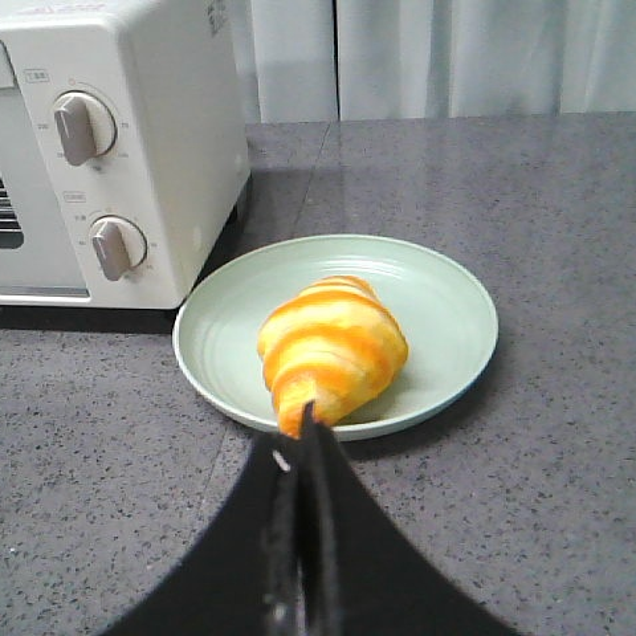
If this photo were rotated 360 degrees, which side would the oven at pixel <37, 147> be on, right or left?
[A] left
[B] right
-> A
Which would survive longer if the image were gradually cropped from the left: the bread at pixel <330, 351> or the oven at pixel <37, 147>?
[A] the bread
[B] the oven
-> A
